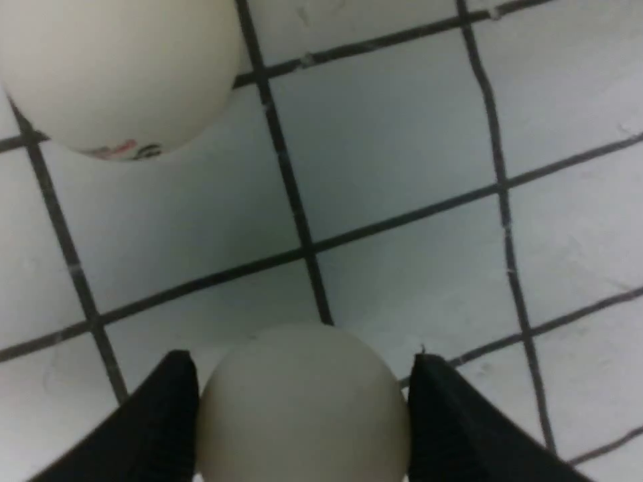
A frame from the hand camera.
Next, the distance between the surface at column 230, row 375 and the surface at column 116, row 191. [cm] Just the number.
4.6
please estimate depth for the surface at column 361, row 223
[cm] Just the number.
13.7
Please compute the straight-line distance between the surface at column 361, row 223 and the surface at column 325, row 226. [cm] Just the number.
0.8
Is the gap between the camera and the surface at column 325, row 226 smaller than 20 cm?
yes
